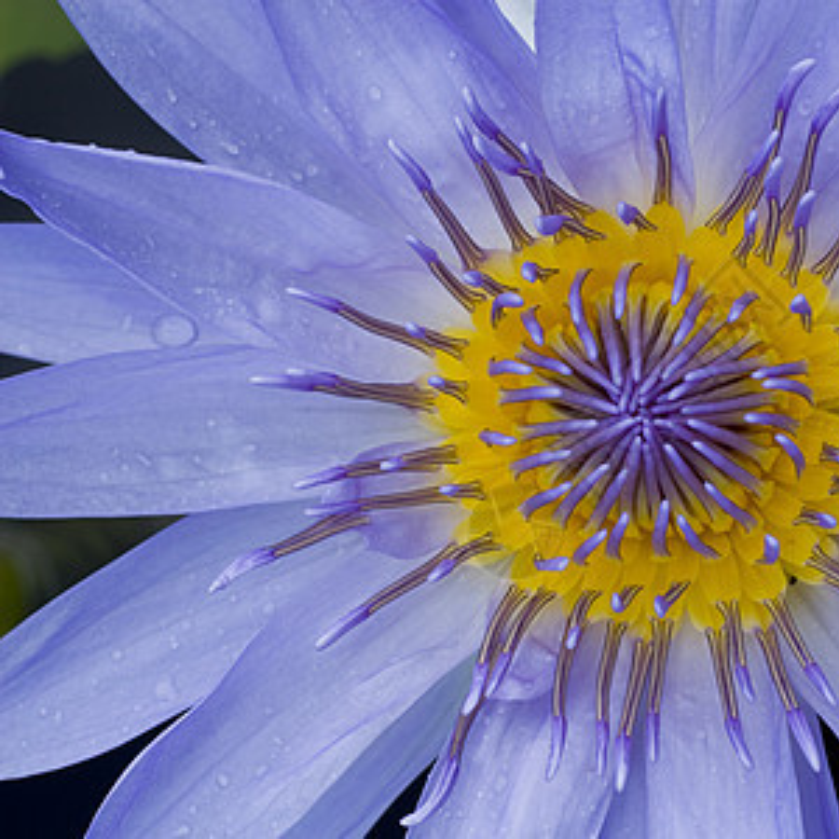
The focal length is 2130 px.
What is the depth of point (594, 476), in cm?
17.5
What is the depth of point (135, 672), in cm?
18.6
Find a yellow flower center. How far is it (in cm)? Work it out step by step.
Pixel: (653, 418)
Edge pixels: (479, 306), (837, 529)
Apparent size = √((837 - 479)² + (529 - 306)²) = 422 px
True size ≈ 3.6 cm
Distance = focal length · true size / apparent size = 2130 · 3.6 / 422 = 18.2 cm
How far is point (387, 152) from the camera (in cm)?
17.7
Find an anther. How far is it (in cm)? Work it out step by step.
Pixel: (406, 585)
Edge pixels: (317, 641), (488, 538)
Apparent size = √((488 - 317)² + (641 - 538)²) = 200 px
True size ≈ 1.7 cm
Distance = focal length · true size / apparent size = 2130 · 1.7 / 200 = 18.1 cm
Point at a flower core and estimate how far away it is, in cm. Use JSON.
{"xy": [644, 432], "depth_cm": 17.3}
